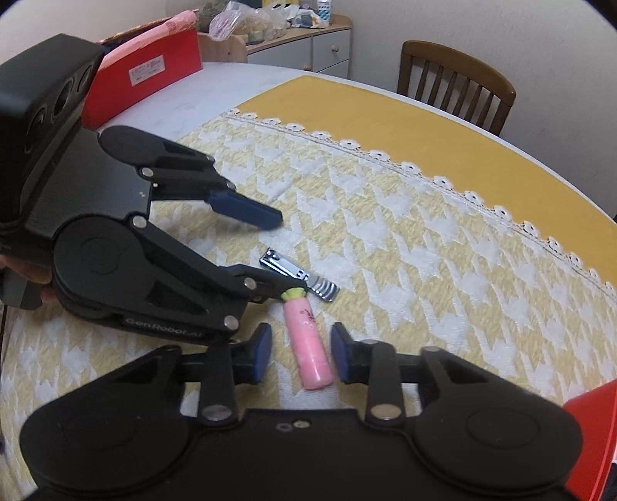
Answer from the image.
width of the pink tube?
Approximately 0.017 metres.
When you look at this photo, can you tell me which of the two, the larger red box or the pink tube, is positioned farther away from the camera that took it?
The larger red box is the more distant one.
